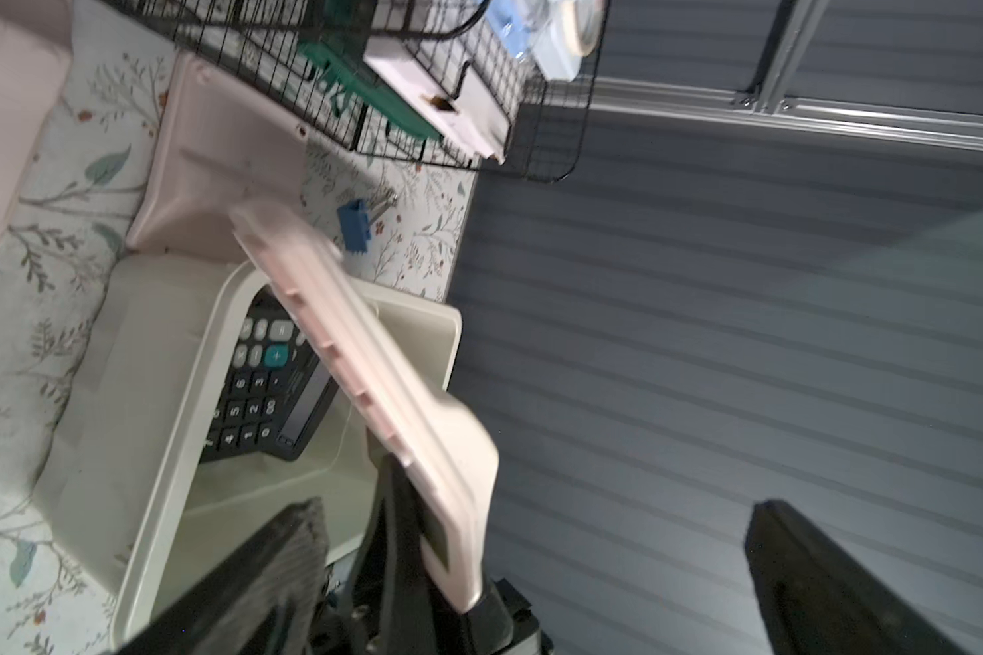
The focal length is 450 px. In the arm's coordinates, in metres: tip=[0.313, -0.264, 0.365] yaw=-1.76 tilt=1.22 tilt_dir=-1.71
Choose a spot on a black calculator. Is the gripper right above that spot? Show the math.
Black calculator: pixel (265, 382)
Spot straight below the gripper: left of the picture
Offset right in the picture ≈ 0.161 m
Offset up in the picture ≈ -0.161 m
Picture right, in the arm's axes = (cos(yaw), sin(yaw)) = (cos(-1.76), sin(-1.76)) = (-0.188, -0.982)
Picture up, in the arm's axes = (-sin(yaw), cos(yaw)) = (0.982, -0.188)
Move = offset right * picture right + offset up * picture up = 0.161 * (-0.188, -0.982) + (-0.161) * (0.982, -0.188) = (-0.188, -0.128) m
Target = tip + move = (0.313, -0.264) + (-0.188, -0.128) = (0.125, -0.392) m
Length of the move = sqrt((-0.188)^2 + (-0.128)^2) = 0.227 m
Lined up (within 0.02 m)? 0.227 >= 0.02, so no
